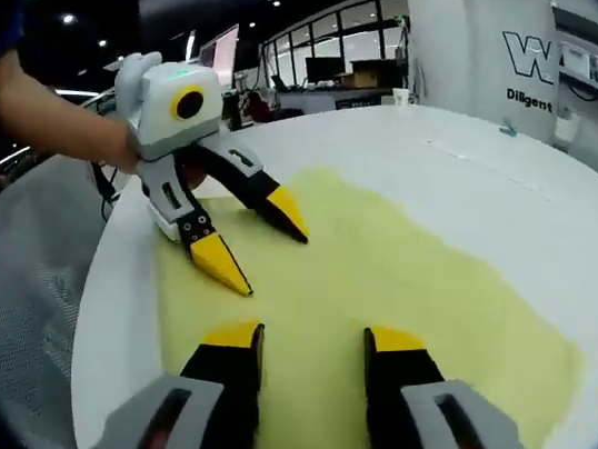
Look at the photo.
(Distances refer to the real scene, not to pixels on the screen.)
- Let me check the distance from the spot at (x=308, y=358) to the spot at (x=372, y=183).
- Taking depth into account, the spot at (x=308, y=358) and the spot at (x=372, y=183) are 8.7 inches apart.
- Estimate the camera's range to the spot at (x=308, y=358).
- The estimated depth of the spot at (x=308, y=358) from the camera is 4.4 inches.
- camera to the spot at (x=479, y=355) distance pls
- The range from the camera to the spot at (x=479, y=355) is 3.5 inches.
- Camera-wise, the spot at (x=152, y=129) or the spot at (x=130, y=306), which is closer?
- Weighing the spot at (x=152, y=129) against the spot at (x=130, y=306) for camera distance, the nearer is the spot at (x=152, y=129).
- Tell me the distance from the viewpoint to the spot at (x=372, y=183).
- The estimated depth of the spot at (x=372, y=183) from the camera is 10.8 inches.
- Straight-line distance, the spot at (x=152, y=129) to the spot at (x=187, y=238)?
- The segment joining the spot at (x=152, y=129) and the spot at (x=187, y=238) has a length of 3.1 inches.
